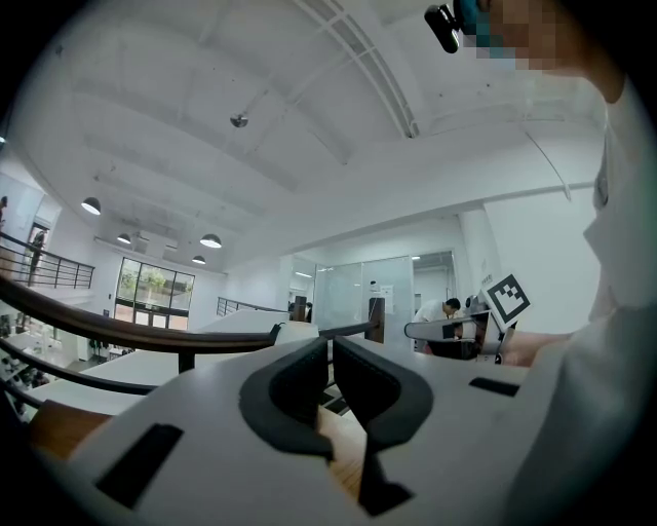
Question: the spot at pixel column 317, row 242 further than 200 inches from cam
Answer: Nope

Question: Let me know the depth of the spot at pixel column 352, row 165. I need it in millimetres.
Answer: 2260 millimetres

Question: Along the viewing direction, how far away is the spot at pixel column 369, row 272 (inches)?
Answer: 148.0 inches

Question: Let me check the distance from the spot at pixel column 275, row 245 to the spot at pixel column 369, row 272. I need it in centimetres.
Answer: 230.1 centimetres

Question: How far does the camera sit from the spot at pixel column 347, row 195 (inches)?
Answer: 86.1 inches

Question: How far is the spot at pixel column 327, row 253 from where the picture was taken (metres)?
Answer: 4.762 metres

